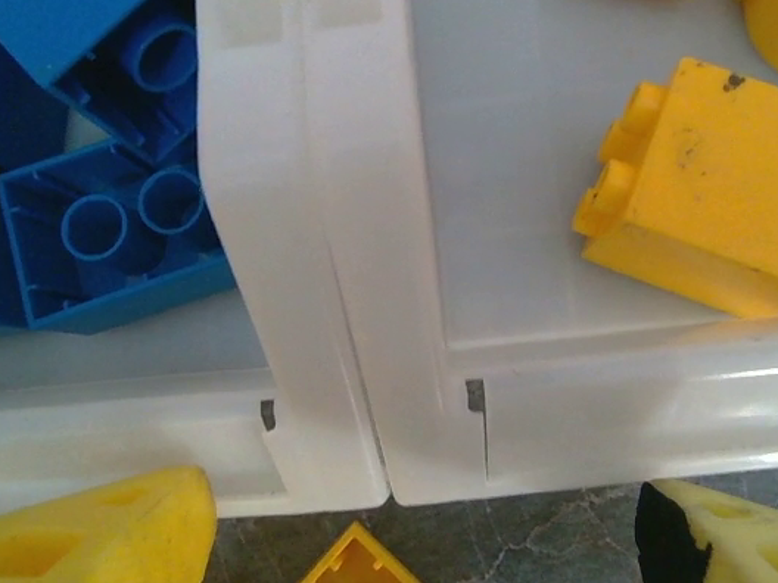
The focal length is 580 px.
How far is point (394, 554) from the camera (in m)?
0.12
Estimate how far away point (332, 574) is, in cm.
10.2
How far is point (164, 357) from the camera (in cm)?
12.8
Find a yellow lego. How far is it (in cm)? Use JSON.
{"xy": [736, 198], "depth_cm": 9.6}
